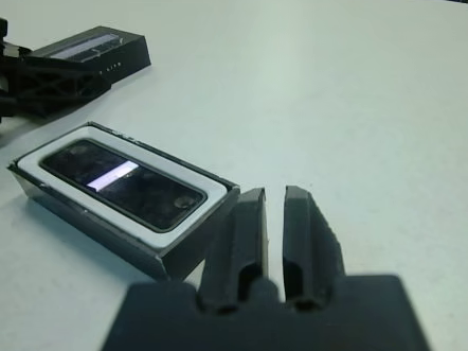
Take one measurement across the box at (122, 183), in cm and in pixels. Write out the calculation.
Real span ≈ 5.3 cm
Edges: (91, 236), (146, 144)
Span in the image = sqrt((146 - 91)^2 + (236 - 144)^2) = 107 px
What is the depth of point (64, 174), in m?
0.147
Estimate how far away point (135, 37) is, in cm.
27.4
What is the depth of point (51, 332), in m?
0.114
